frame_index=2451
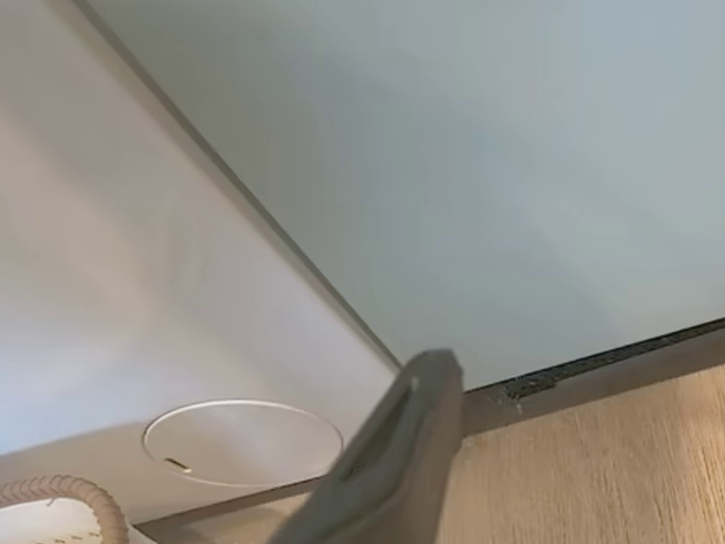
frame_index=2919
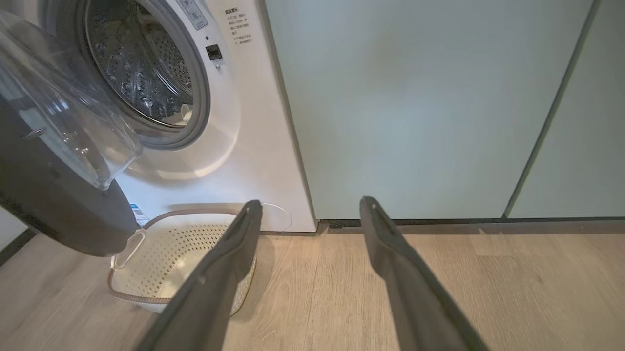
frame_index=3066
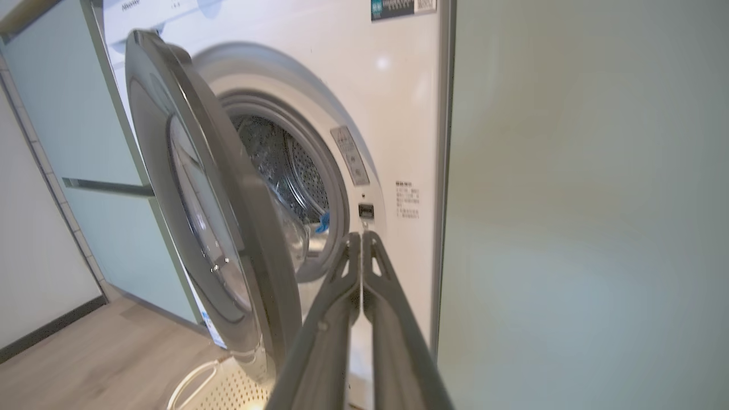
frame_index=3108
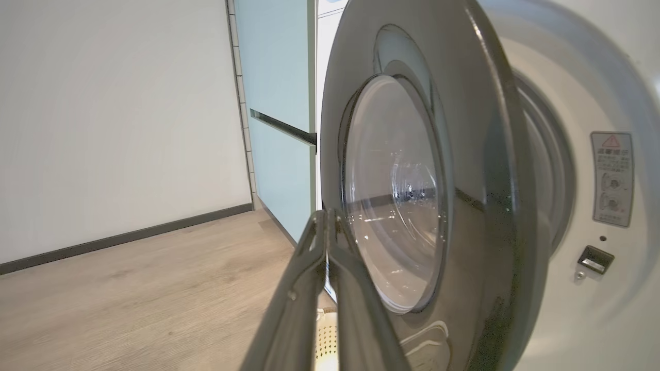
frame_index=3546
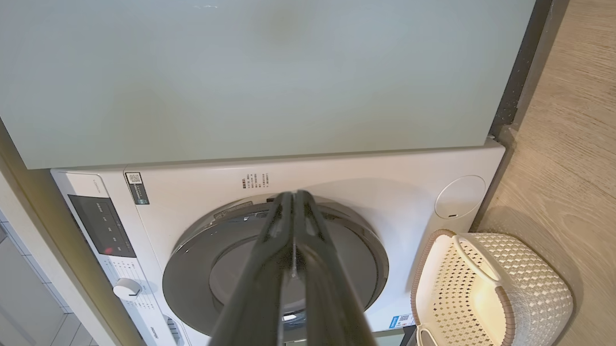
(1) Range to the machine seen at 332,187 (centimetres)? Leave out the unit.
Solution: 52.0
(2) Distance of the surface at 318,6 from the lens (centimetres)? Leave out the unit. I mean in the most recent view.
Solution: 36.3
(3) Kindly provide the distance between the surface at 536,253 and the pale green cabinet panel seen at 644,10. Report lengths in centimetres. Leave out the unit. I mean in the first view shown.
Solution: 13.9
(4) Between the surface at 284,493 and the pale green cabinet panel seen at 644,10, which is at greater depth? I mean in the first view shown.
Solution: surface at 284,493
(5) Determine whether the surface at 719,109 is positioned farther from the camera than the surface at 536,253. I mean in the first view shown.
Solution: no
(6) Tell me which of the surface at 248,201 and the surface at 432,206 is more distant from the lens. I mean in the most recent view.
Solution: surface at 432,206
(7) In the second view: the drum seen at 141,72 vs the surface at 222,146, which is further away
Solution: drum seen at 141,72
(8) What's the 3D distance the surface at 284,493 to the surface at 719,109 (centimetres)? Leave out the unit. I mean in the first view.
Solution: 42.0
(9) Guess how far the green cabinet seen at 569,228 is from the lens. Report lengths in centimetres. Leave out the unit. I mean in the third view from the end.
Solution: 27.6
